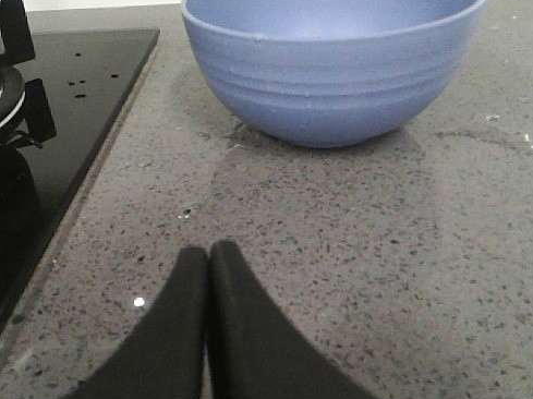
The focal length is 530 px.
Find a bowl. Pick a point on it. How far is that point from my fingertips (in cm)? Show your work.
Where the fingertips would meet: pixel (215, 283), depth ≈ 11.7 cm
Bowl: pixel (325, 53), depth ≈ 21.4 cm
Forward = object depth − fingertip depth = 21.4 − 11.7 = 9.7 cm
Right of the fingertips ≈ 4.5 cm
Down from the fingertips ≈ -6.6 cm
Total distance = √(forward² + right² + down²) = √(9.7² + 4.5² + (-6.6)²) = 12.6 cm
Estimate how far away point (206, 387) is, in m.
0.093
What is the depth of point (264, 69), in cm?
23.0
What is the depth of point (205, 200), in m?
0.251
